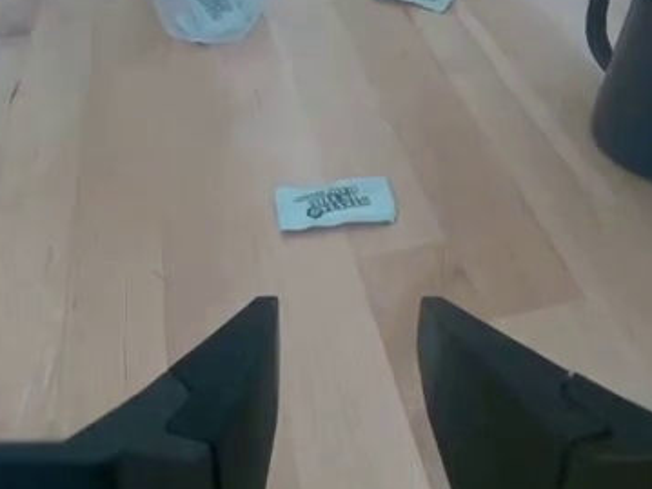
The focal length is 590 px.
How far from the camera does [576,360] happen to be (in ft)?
0.82

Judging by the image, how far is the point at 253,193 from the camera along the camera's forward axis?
319mm

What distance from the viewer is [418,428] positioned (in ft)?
0.76

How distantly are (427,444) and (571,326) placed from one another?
0.279ft

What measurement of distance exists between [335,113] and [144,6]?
0.22 metres

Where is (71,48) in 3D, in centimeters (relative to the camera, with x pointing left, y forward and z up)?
(19.0, 42.8, 14.6)

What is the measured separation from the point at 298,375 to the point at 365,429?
3.6 cm

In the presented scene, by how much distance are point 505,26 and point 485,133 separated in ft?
0.41

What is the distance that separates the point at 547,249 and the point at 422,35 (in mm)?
204

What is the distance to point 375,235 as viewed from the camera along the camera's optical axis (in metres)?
0.30

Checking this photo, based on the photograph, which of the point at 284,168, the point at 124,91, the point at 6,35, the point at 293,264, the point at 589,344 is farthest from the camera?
the point at 6,35

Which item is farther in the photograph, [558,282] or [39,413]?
[558,282]

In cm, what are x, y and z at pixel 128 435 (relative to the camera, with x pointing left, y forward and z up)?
(2.0, 5.9, -1.9)

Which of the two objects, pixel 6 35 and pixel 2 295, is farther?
pixel 6 35

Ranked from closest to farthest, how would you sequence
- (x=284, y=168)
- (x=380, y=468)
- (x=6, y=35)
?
(x=380, y=468)
(x=284, y=168)
(x=6, y=35)

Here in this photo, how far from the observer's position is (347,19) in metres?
0.44

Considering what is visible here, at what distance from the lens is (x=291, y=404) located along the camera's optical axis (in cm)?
23.7

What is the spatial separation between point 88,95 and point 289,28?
153mm

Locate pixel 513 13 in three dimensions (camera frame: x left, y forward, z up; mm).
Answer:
(-136, 439, 169)

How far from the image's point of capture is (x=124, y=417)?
6.3cm

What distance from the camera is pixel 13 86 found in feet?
1.30

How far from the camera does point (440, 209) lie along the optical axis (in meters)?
0.31

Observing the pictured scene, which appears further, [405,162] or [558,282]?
[405,162]
